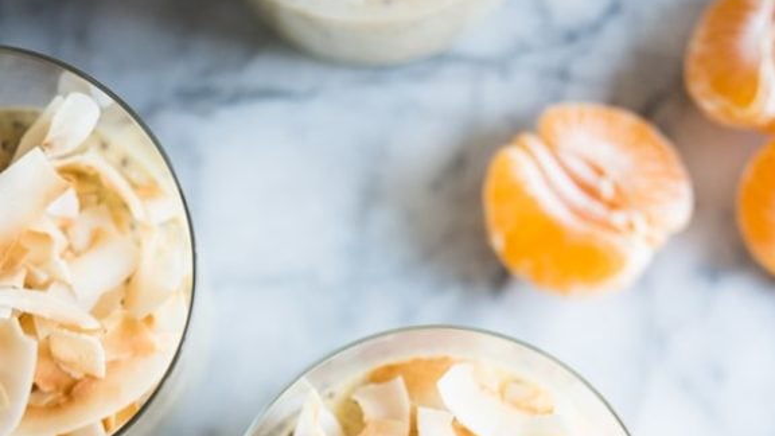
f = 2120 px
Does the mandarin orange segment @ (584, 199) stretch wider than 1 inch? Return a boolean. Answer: True
